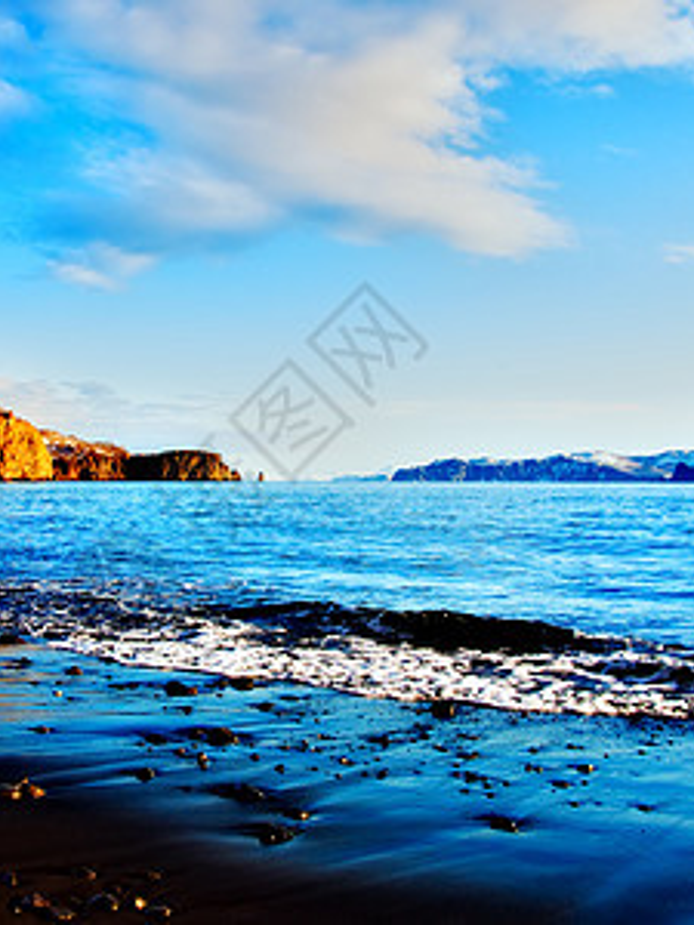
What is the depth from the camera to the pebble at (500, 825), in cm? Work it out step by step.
Opposite edges: (479, 818), (521, 828)
Actual size across the view ≈ 31.9 cm
Size in the image = sqrt((521 - 479)^2 + (828 - 818)^2) = 43 px
Focal length ≈ 790 px
Depth = focal length * actual size / size in the image = 790 * 31.9 / 43 = 586.1 cm
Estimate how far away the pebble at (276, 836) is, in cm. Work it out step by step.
Opposite edges: (249, 832), (298, 832)
Actual size across the view ≈ 33.9 cm
Size in the image = 298 - 249 = 49 px
Depth = focal length * actual size / size in the image = 790 * 33.9 / 49 = 546.6 cm
